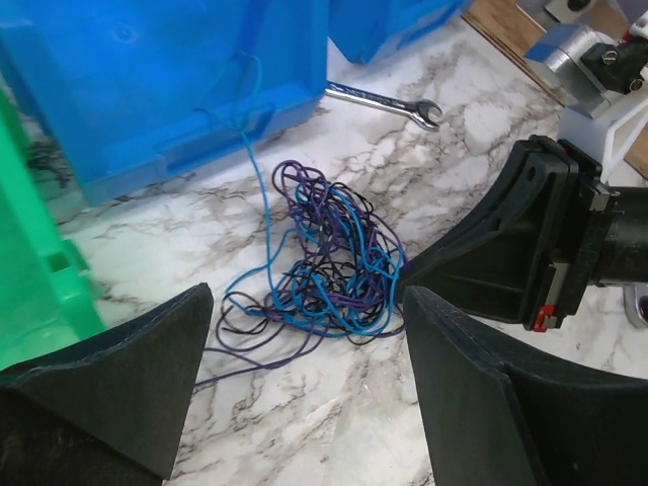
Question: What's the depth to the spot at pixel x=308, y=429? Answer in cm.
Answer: about 24.5 centimetres

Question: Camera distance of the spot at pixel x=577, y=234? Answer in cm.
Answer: about 20.0 centimetres

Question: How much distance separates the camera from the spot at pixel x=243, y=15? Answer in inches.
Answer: about 10.4 inches

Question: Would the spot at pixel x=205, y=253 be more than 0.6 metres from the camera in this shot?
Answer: no

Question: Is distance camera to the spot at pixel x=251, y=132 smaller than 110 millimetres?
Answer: no

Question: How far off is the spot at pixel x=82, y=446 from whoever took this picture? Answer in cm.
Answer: about 7.0 centimetres

